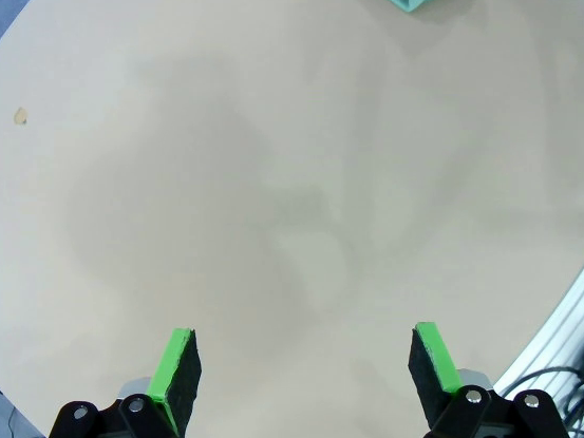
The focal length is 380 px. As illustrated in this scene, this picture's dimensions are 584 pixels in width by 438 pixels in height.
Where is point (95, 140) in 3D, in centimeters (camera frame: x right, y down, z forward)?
(-16.7, -6.7, 29.2)

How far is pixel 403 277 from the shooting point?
29.3cm

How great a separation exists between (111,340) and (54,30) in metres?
0.297

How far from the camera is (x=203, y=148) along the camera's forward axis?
0.291 m

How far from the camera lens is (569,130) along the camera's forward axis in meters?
0.286

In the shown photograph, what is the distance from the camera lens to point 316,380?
0.976ft

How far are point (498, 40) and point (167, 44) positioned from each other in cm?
29.0

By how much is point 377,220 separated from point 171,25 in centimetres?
23.7

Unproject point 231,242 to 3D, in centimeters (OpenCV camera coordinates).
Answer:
(-4.7, 1.8, 29.4)

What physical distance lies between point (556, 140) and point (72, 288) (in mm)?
454

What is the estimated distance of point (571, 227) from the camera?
0.289m

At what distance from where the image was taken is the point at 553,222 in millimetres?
289

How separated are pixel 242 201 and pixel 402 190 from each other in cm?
12.5

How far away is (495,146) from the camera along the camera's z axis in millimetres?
288

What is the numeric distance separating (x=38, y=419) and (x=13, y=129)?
29.8 centimetres

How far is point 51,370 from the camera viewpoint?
30.2cm

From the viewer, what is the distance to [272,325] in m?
0.296

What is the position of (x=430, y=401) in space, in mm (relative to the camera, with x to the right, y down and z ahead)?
(46, 62, 113)
